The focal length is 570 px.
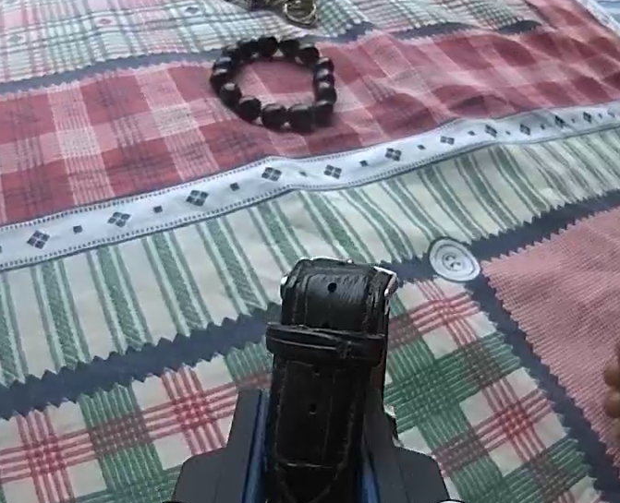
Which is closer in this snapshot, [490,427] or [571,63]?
[490,427]

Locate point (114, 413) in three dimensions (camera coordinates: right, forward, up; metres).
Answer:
(-0.061, 0.167, -0.051)

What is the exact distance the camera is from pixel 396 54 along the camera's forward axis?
318 mm

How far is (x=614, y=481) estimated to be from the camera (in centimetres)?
17.9

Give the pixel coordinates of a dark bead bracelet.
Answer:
(274, 82)

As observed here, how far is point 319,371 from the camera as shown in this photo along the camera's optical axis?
101mm

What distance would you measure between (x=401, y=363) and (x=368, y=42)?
8.23 inches

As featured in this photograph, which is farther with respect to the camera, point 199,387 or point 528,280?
point 528,280

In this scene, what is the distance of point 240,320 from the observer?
0.196 meters

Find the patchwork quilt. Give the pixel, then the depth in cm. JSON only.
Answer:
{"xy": [143, 168], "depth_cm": 23.3}

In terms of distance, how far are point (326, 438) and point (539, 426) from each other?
124 millimetres

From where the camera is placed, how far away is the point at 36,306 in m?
0.183

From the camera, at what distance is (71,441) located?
15.8 cm

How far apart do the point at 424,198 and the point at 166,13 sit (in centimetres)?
19.0

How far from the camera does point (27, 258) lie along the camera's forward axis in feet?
0.638

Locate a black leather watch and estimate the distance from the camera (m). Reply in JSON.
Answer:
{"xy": [331, 389], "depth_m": 0.100}

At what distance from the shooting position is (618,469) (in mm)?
182

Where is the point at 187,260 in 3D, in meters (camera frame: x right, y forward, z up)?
(-0.045, 0.208, -0.003)

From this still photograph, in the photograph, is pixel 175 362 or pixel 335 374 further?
pixel 175 362

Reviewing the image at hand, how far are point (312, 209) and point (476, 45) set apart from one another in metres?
0.211
